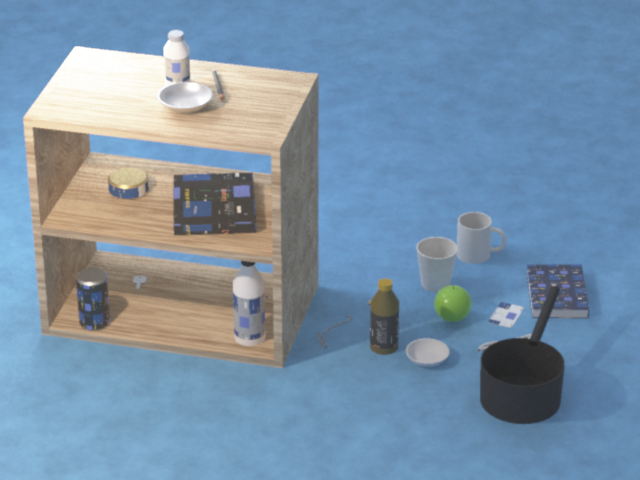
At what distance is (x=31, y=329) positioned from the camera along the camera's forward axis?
456.9cm

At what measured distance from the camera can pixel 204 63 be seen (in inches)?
175.99

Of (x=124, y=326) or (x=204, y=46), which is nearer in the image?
(x=124, y=326)

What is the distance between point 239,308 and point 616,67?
1.598 metres

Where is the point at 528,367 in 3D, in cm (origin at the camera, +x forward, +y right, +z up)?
(440.7, 43.0, -26.3)

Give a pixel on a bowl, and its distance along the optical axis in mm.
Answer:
(185, 97), 4334 mm

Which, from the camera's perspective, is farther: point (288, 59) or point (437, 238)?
point (288, 59)

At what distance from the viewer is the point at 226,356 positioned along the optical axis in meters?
4.467

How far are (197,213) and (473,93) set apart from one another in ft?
4.216

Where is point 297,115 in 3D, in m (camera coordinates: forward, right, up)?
(4.284, -0.045, 0.250)

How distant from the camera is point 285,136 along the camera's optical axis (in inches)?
165.62

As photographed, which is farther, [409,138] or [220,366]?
[409,138]

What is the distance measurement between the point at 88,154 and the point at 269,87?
1.649ft

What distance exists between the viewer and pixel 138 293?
4.654 m

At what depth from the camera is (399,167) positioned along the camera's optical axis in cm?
514.9

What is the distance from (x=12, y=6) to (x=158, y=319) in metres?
1.635

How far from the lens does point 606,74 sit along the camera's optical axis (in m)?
5.555

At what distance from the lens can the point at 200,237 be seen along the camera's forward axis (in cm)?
437.0

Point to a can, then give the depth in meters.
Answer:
(128, 183), 4.484 meters
